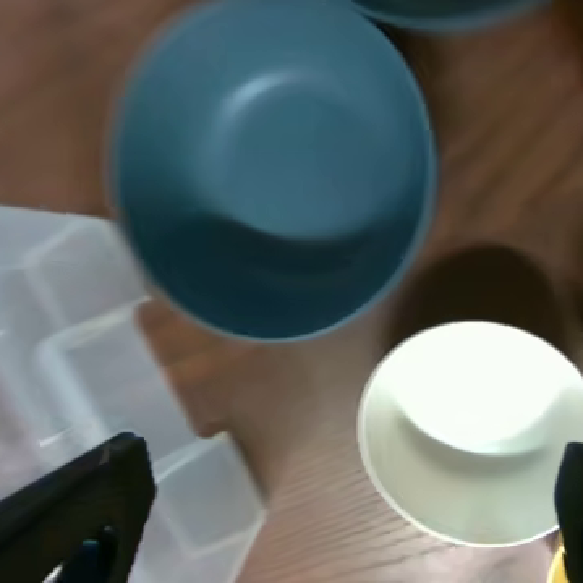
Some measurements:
How much left-right adjustment before the fingers are lined up with the blue bowl at pixel x=274, y=164? Report lengths in m. Answer: 0.045 m to the left
Is the pale white cup at pixel x=478, y=402 at a distance of less than 0.3 m from the tips of the gripper fingers? Answer: yes
Along the line the hand is pointing, how far ahead of the fingertips does the blue bowl at pixel x=274, y=164 lie? Report lengths in m. Answer: 0.243 m
